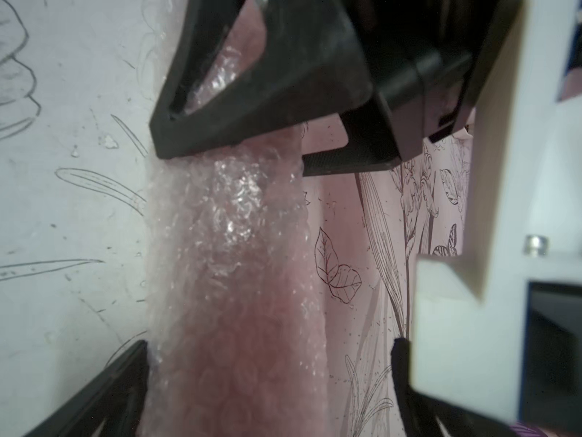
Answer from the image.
Operator: closer one? point (x=395, y=225) / the table located at (x=22, y=227)
Robot: The table located at (x=22, y=227)
Operator: Depth reading at point (x=89, y=274)? A rough figure will do. Write numbers in words.
Robot: Ninety-nine millimetres
Operator: If you measured from the camera, would point (x=68, y=323) or point (x=429, y=169) be closer?
Robot: Point (x=68, y=323)
Operator: Quick one: point (x=553, y=287) or point (x=102, y=307), which is farther out from the camera?
Robot: Point (x=102, y=307)
